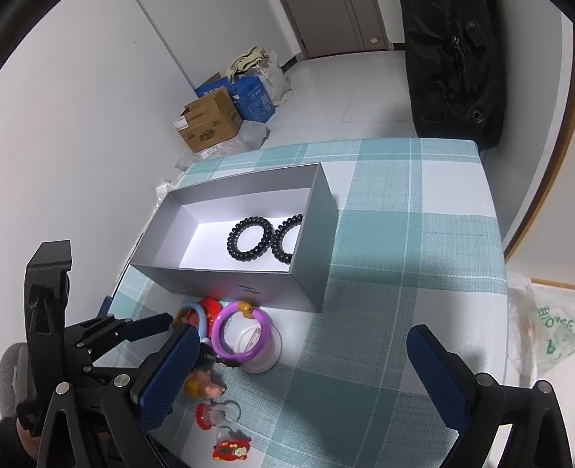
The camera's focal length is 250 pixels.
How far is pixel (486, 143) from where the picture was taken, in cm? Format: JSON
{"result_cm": 30.5}
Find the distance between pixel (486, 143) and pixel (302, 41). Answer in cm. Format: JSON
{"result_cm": 238.0}
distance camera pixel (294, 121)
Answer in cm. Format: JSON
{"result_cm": 126.6}
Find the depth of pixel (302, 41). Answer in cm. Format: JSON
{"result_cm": 191.5}
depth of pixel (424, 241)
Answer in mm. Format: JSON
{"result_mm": 178}
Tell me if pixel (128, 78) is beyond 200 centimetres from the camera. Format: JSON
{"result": false}
